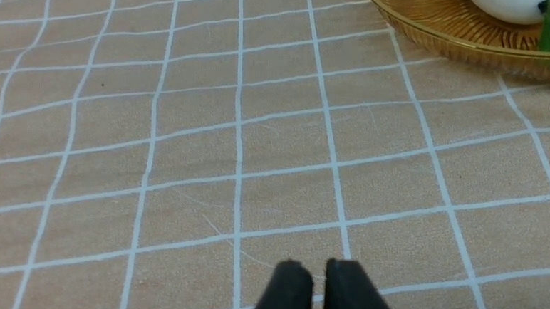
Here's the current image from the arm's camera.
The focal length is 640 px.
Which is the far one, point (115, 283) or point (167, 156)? point (167, 156)
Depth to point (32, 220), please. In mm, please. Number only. 312
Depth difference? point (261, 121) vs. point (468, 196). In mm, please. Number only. 62
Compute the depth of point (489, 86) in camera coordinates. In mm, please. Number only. 335
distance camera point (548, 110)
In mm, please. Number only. 314
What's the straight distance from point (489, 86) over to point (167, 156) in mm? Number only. 172
